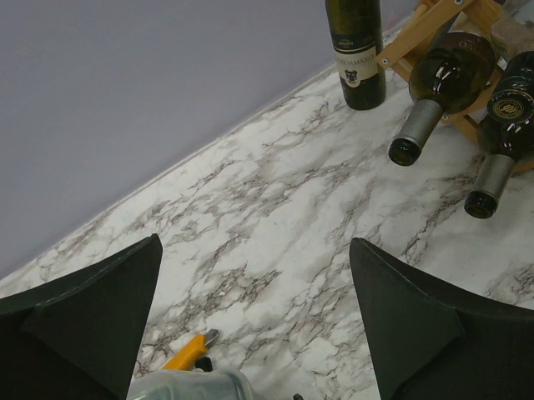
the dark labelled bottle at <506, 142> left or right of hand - Right.
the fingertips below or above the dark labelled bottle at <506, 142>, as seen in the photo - Below.
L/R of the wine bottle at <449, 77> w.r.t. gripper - Right.
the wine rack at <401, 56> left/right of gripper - Right.
